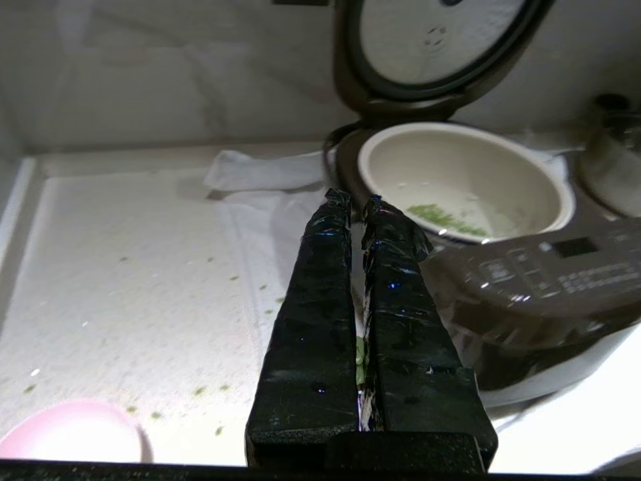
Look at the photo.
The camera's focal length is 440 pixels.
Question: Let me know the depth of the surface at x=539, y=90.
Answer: It's about 865 mm away.

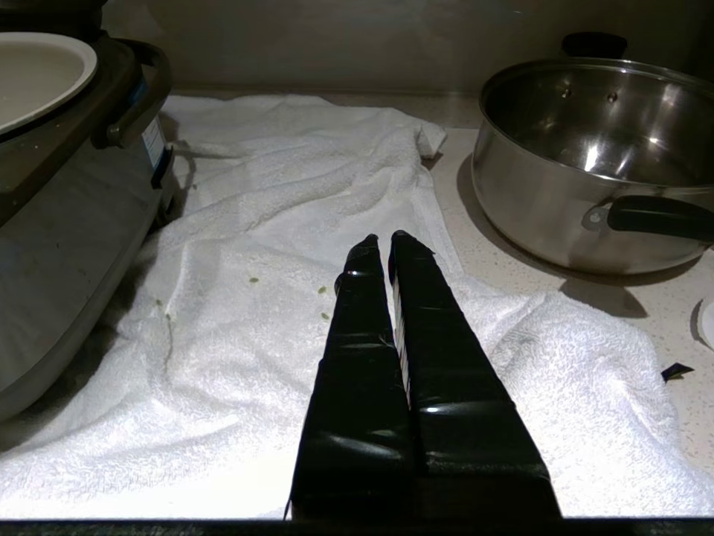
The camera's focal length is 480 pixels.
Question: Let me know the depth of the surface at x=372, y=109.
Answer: It's about 573 mm away.

